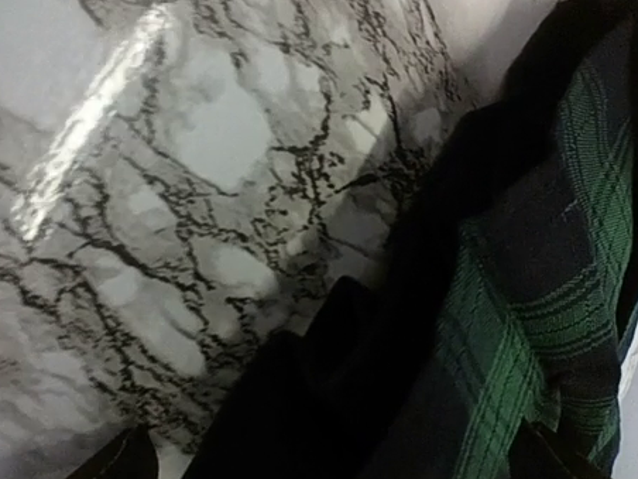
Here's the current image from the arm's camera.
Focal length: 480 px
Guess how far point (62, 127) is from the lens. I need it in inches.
Depth: 2.9 in.
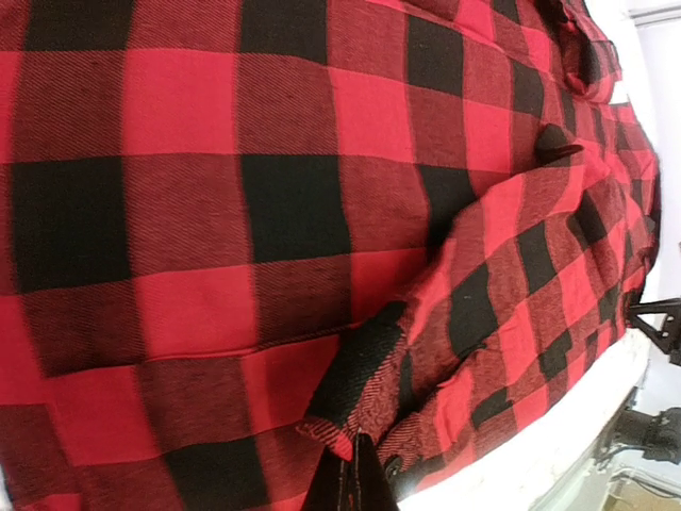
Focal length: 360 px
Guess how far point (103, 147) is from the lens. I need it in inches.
Depth: 3.5 in.
